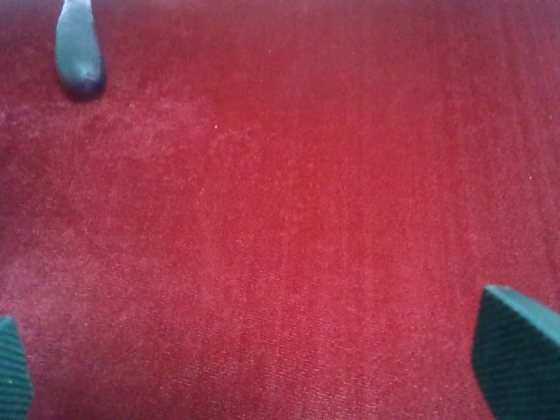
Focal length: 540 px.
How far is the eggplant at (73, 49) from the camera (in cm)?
48.0
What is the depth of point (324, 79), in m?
0.51
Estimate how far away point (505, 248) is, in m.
0.40
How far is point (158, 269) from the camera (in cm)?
41.1
